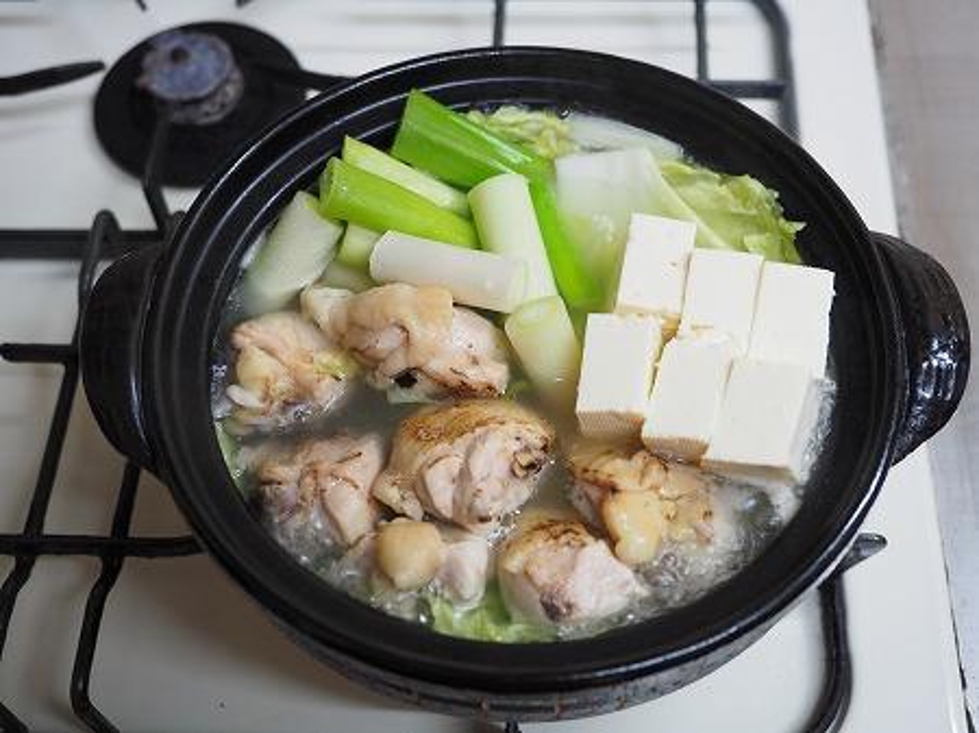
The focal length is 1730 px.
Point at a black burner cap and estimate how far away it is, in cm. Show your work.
Location: (192, 98)
Endpoints: (98, 135), (294, 57)
Apparent size = sqrt((294 - 98)^2 + (135 - 57)^2) = 211 px
Real size ≈ 9.5 cm
Depth = focal length * real size / apparent size = 1730 * 9.5 / 211 = 77.9 cm
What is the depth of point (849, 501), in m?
0.555
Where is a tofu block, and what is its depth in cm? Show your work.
Location: (616, 375)
Endpoints: (603, 438), (627, 316)
Apparent size = sqrt((627 - 603)^2 + (438 - 316)^2) = 124 px
Real size ≈ 4.2 cm
Depth = focal length * real size / apparent size = 1730 * 4.2 / 124 = 58.6 cm
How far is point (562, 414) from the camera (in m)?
0.615
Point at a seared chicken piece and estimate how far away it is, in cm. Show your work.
Location: (414, 338)
Endpoints: (303, 299), (507, 373)
Apparent size = sqrt((507 - 303)^2 + (373 - 299)^2) = 217 px
Real size ≈ 7.7 cm
Depth = focal length * real size / apparent size = 1730 * 7.7 / 217 = 61.4 cm
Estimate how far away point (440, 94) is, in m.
0.659
